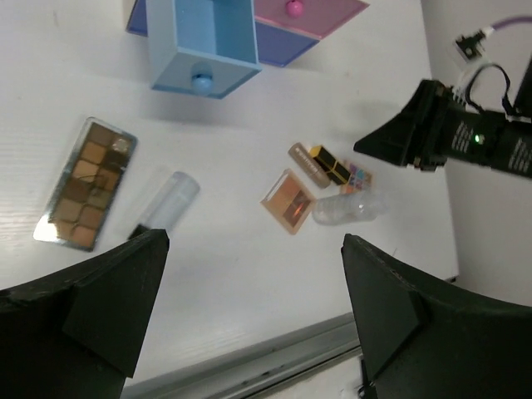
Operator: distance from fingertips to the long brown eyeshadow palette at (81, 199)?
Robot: About 244 millimetres straight-line.
